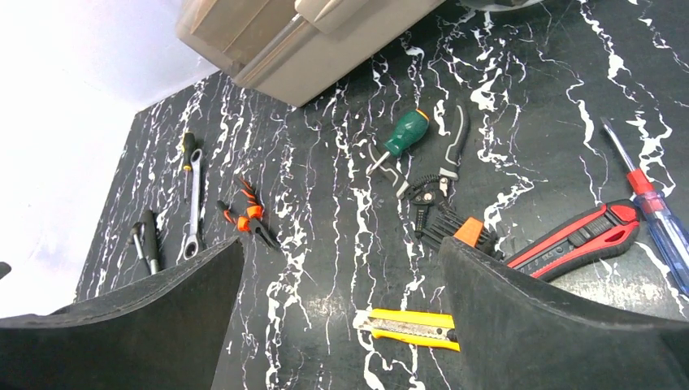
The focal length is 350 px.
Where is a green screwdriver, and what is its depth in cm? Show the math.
Position in the image: (401, 135)
Opposite edges: (366, 172), (425, 114)
Size in the image = sqrt((425 - 366)^2 + (172 - 114)^2) = 83 px
Real size ≈ 10.4 cm
Depth = focal length * real size / size in the image = 350 * 10.4 / 83 = 43.9 cm
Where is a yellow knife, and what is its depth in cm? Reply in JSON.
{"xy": [410, 327], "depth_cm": 34.3}
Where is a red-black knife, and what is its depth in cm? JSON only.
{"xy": [581, 239], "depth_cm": 29.0}
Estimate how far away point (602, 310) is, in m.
0.07
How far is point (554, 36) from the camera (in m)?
0.39
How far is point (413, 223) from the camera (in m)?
0.40
